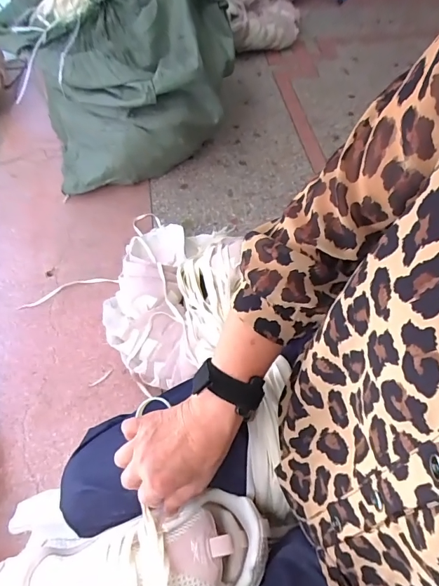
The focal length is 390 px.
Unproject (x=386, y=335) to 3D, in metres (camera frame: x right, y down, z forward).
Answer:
(0.091, 0.023, 0.214)

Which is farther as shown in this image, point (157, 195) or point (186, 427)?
point (157, 195)

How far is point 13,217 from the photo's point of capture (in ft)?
3.795

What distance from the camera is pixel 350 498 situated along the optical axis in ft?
0.928

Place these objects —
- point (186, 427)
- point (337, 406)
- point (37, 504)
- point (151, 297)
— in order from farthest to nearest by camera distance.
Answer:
point (151, 297), point (37, 504), point (186, 427), point (337, 406)

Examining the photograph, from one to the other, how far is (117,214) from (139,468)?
930 millimetres

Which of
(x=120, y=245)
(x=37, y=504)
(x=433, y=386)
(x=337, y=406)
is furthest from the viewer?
(x=120, y=245)

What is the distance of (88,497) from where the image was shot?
41.1 cm

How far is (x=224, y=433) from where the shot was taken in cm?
33.9

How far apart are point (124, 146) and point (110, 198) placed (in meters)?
0.171

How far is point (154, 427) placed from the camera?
1.196ft

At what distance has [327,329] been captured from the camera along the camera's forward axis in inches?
11.28

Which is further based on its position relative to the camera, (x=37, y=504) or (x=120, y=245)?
(x=120, y=245)

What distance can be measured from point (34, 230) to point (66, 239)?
0.111 meters

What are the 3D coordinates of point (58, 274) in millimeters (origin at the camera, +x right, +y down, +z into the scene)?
(-436, -52, 1059)

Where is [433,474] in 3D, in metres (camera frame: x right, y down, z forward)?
(0.102, 0.086, 0.190)

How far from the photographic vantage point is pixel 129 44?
3.408ft

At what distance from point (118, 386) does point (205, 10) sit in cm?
103.7

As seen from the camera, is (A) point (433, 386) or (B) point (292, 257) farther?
(B) point (292, 257)

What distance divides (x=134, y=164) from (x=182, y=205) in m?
0.185

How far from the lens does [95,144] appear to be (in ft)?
3.646

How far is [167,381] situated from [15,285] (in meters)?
0.541

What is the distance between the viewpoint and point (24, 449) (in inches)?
32.45
